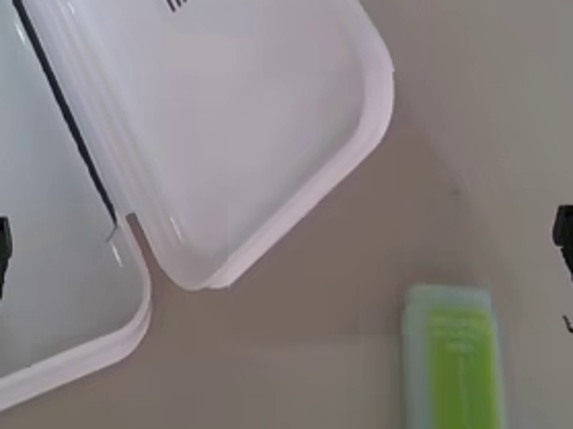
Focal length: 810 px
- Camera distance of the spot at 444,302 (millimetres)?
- Roughly 225 mm
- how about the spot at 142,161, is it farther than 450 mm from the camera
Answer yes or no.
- No
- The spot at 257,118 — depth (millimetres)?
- Roughly 182 mm
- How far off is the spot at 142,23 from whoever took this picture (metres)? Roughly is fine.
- Roughly 0.21 m
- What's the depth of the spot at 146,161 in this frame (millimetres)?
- Roughly 219 mm
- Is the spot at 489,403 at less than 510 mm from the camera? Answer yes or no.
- Yes
